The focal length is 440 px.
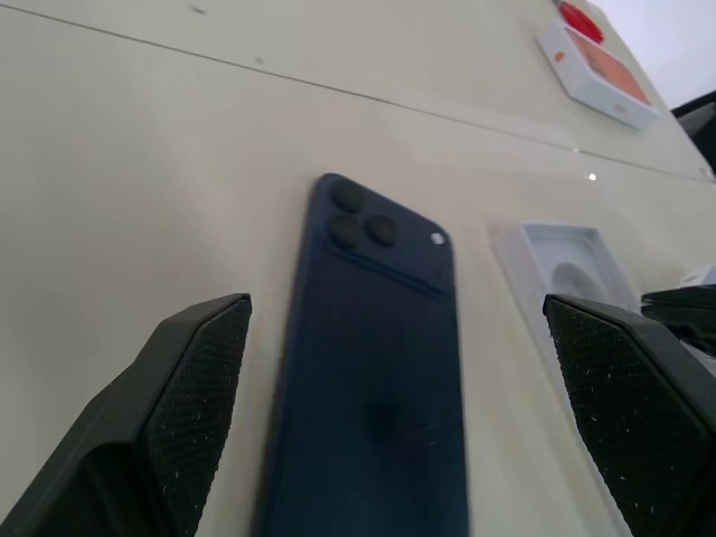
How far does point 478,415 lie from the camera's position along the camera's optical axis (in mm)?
192

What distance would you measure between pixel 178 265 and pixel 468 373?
132 millimetres

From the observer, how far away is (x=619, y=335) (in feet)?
0.246

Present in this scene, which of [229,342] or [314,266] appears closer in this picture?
[229,342]

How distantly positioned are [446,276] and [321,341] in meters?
0.083

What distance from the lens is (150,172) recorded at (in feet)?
0.516

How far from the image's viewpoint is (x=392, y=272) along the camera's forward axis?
19.2 cm

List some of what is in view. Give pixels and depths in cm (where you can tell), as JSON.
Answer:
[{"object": "moulded white insert", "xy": [564, 263], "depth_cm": 28.9}, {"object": "phone", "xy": [380, 369]}]

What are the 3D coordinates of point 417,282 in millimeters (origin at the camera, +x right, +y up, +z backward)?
(27, -6, -199)

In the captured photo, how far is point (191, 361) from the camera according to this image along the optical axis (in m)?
0.071

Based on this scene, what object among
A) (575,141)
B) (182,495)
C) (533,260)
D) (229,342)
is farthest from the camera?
(575,141)

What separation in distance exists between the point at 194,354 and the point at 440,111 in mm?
272

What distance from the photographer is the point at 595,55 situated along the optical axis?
1.624 feet

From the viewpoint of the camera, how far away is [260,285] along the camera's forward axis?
6.31 inches

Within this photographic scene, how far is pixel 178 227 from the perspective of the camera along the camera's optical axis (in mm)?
153

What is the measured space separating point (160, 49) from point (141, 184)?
7.4 cm

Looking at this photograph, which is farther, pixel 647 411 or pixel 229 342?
pixel 229 342

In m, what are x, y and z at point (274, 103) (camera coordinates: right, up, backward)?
(-0.040, 0.080, -0.211)
